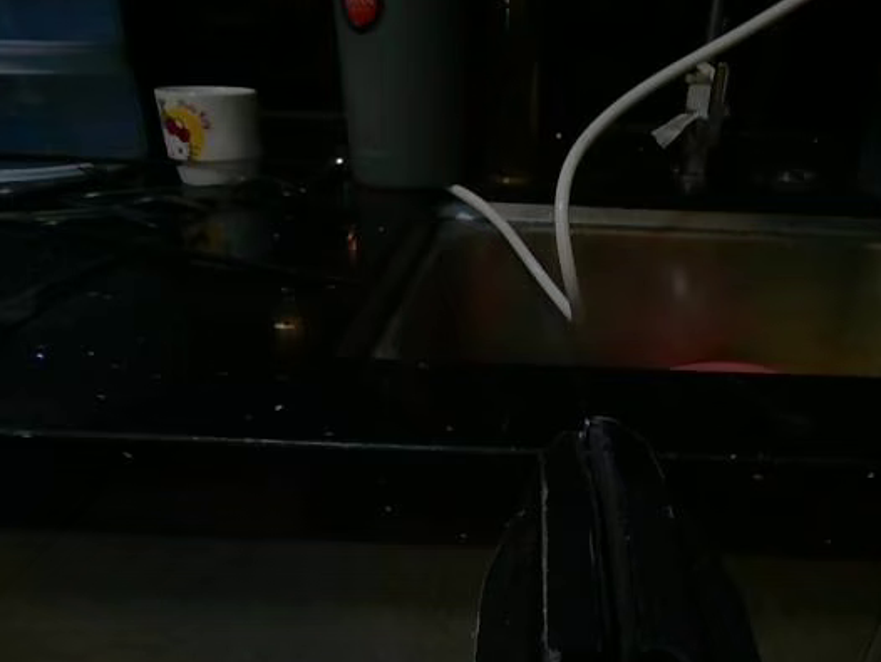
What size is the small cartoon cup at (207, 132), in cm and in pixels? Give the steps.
Physical size ~ 8.7 cm
Edge pixels: (204, 85), (212, 182)
Size in the image = sqrt((212 - 204)**2 + (182 - 85)**2) = 97 px
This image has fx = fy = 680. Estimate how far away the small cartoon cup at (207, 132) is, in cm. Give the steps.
Depth = focal length * physical size / size in the image = 680 * 8.7 / 97 = 61.0 cm
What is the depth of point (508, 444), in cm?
25.0
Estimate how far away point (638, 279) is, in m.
0.70
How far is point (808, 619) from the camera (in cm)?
31.0
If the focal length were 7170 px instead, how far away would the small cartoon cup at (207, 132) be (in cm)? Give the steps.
Depth = focal length * physical size / size in the image = 7170 * 8.7 / 97 = 643.1 cm
